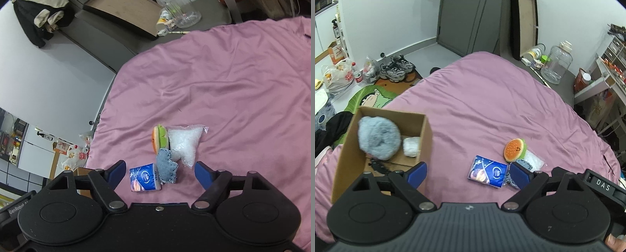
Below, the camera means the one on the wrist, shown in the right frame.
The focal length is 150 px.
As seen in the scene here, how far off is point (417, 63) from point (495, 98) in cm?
100.6

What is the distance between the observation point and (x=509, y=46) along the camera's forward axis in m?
0.603

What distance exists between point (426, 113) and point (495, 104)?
184mm

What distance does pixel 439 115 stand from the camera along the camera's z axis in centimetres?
34.0

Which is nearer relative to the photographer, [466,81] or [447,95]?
[447,95]

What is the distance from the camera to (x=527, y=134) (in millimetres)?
355

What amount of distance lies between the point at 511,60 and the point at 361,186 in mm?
707

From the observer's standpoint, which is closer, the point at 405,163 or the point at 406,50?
the point at 405,163

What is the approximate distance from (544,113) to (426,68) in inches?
39.41

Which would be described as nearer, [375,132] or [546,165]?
[375,132]

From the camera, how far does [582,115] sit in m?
0.742

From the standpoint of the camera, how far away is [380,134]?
0.219m

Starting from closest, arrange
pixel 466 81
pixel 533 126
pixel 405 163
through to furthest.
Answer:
pixel 405 163 → pixel 533 126 → pixel 466 81

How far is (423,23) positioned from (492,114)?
126.1 cm

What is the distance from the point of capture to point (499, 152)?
0.322 m

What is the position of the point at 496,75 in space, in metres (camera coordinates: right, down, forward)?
(0.091, -0.179, 0.452)

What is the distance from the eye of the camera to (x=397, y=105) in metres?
0.335

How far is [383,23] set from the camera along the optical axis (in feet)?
2.436

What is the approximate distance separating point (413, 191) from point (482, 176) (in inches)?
8.42

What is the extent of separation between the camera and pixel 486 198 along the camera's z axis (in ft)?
0.862

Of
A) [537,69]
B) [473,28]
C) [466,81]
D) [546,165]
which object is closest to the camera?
[546,165]

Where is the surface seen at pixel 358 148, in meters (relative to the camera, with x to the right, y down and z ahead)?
(-0.219, 0.037, 0.223)

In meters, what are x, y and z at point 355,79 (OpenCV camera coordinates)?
(-0.953, -0.417, 0.887)
